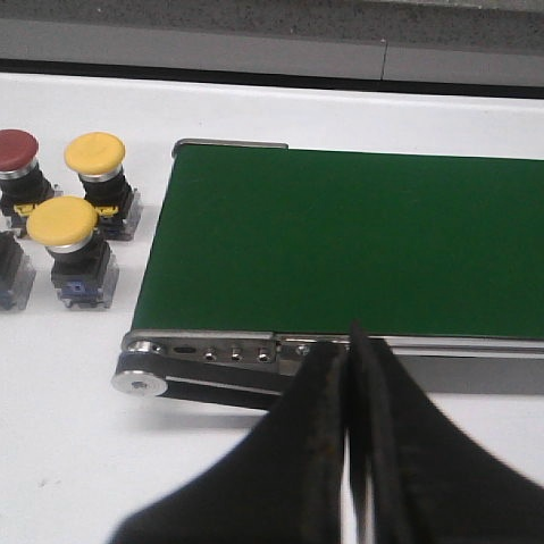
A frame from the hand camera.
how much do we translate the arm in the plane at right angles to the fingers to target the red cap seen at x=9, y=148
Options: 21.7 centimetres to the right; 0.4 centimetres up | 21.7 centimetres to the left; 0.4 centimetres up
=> 21.7 centimetres to the left; 0.4 centimetres up
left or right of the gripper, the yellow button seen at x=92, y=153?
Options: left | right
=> left
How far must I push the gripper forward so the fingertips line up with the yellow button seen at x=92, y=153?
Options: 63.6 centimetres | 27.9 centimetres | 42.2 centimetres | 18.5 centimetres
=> 27.9 centimetres
